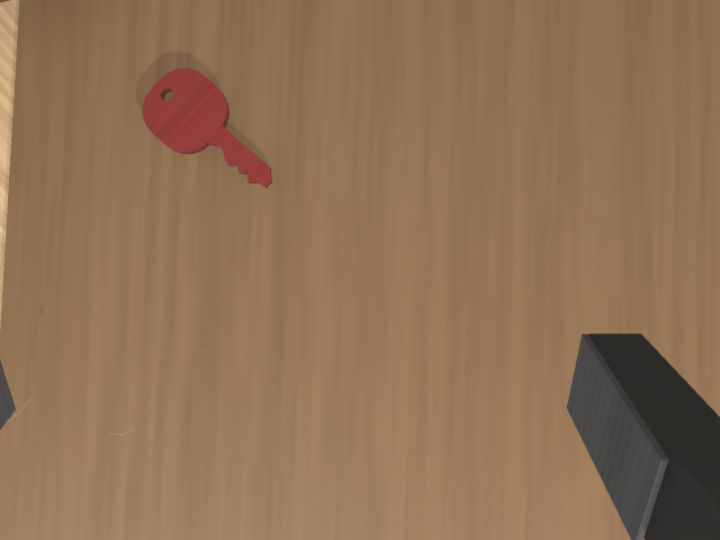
Work out how far point (483, 503) is from the camera's viewpoint. I need it in inches. -> 7.2 inches.
At what distance from the camera does point (242, 63) appear, in inches? -> 7.4 inches.
4 inches: is point (235, 98) farther than that from the camera? -> Yes.
